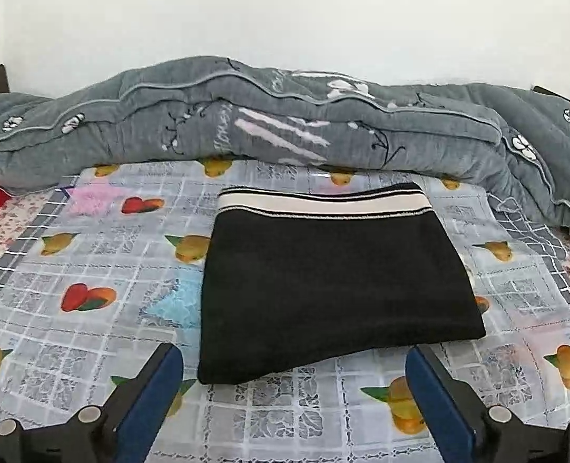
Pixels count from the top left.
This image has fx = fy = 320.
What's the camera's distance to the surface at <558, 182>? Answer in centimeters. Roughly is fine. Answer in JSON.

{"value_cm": 55}

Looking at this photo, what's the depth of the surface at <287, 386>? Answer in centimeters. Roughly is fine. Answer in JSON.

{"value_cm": 28}

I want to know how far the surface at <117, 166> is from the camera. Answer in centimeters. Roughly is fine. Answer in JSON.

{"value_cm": 62}

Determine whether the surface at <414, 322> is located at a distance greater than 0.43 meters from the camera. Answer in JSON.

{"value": false}

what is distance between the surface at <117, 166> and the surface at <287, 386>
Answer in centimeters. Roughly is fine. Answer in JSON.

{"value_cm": 58}

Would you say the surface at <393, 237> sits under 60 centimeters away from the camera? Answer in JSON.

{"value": true}

